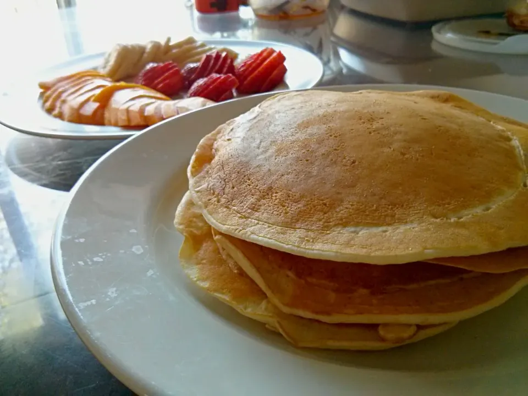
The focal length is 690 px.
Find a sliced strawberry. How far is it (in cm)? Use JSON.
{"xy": [214, 87], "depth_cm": 46.5}
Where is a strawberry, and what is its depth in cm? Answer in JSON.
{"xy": [209, 66], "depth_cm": 50.0}
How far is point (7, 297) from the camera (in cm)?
31.4
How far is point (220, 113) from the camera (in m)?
0.368
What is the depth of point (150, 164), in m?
0.336
